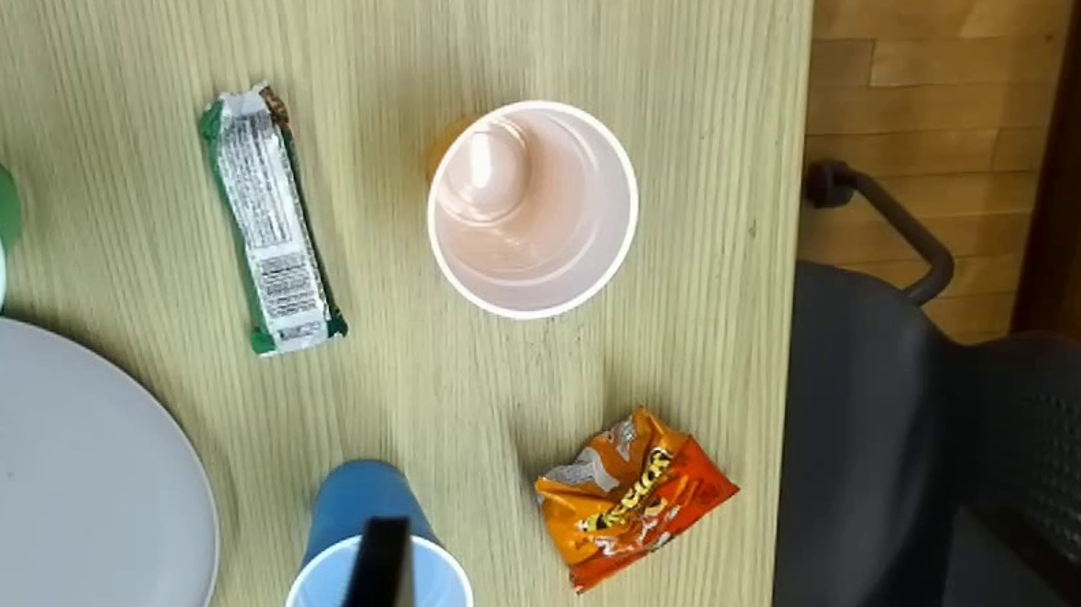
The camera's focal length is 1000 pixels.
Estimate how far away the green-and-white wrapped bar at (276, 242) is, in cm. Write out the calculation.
Actual span ≈ 13.2 cm
Edge pixels: (241, 91), (302, 350)
Span in pixels = √((302 − 241)² + (350 − 91)²) = 266 px
Distance = focal length × actual span / span in pixels = 1000 × 13.2 / 266 = 49.6 cm
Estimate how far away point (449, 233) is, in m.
0.527
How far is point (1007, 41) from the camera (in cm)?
131.3
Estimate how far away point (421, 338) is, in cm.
57.0
